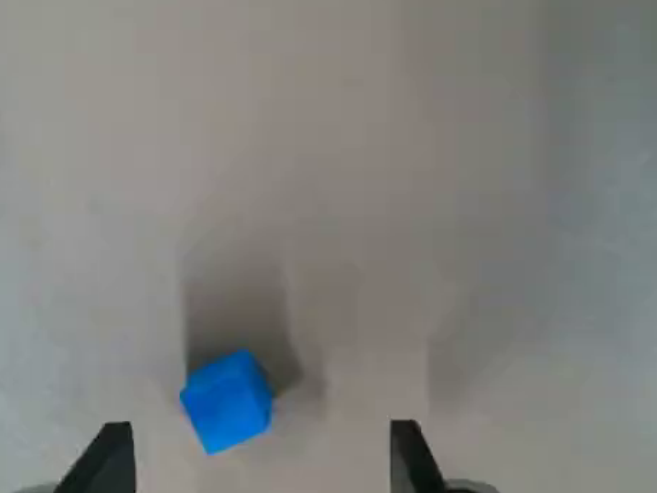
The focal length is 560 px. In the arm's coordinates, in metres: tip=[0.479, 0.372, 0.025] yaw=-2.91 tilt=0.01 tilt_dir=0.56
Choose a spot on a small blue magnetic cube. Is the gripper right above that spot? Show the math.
Small blue magnetic cube: pixel (226, 401)
Spot straight below the gripper: (266, 431)
Gap right in the picture ≈ -0.011 m
Gap up in the picture ≈ 0.009 m
Picture right, in the arm's axes = (cos(yaw), sin(yaw)) = (cos(-2.91), sin(-2.91)) = (-0.973, -0.230)
Picture up, in the arm's axes = (-sin(yaw), cos(yaw)) = (0.230, -0.973)
Move = gap right × picture right + gap up × picture up = -0.011 × (-0.973, -0.230) + 0.009 × (0.230, -0.973) = (0.013, -0.006) m
Target = tip + move = (0.479, 0.372) + (0.013, -0.006) = (0.492, 0.366) m
Distance to move = √(0.013² + (-0.006)²) = 0.014 m
Lined up (within 0.02 m)? 0.014 < 0.02, so yes
